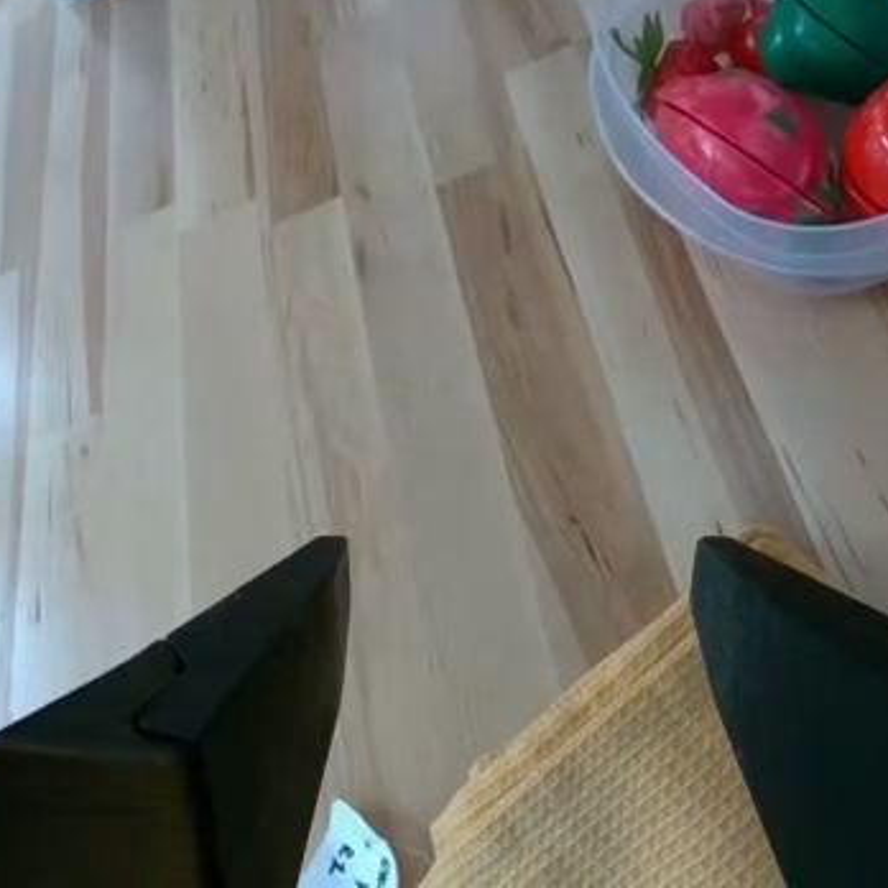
**Project the fingertip-to-yellow cloth at column 606, row 802 vector onto the approach axis: how long is it? Reply in plain English.**
About 2.9 inches.

**Should you shift left or right to be lined up with the yellow cloth at column 606, row 802? Reply in plain English.**
For the yellow cloth at column 606, row 802, it's right.

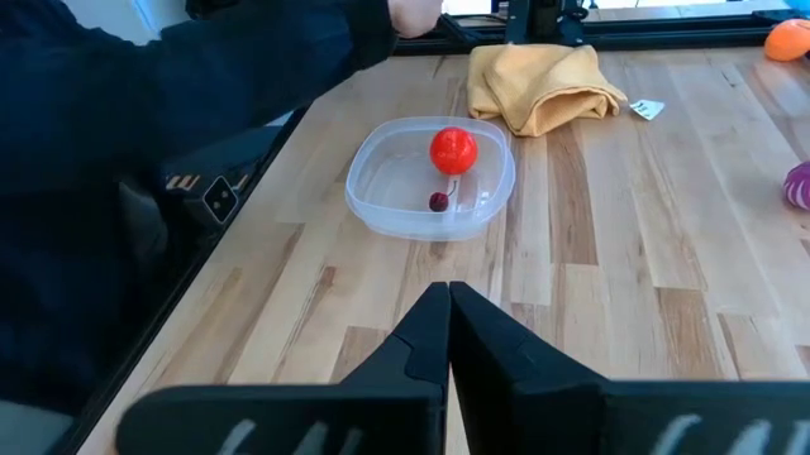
**Project the fingertip-to-red round fruit at column 453, row 147 vector onto the approach axis: how long is it? Reply in plain English.**
About 14.3 inches.

**Should you shift left or right to be lined up with the red round fruit at column 453, row 147? Reply in plain English.**
For the red round fruit at column 453, row 147, it's right.

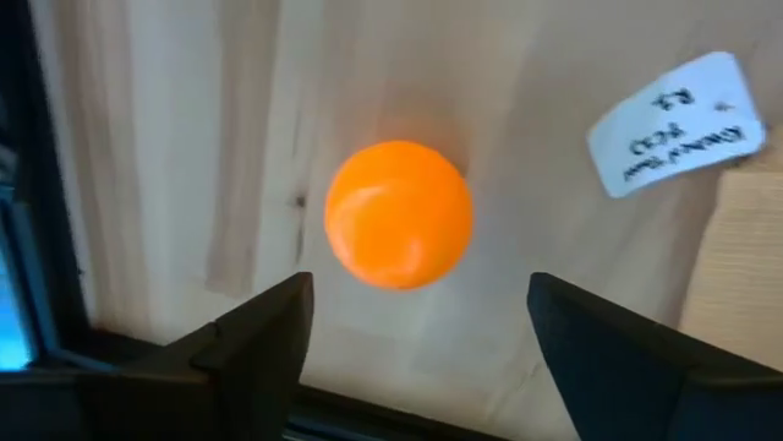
**Project the fingertip-to-orange toy fruit at column 398, row 221 vector onto the approach axis: how long is it? Reply in plain English.**
About 0.8 inches.

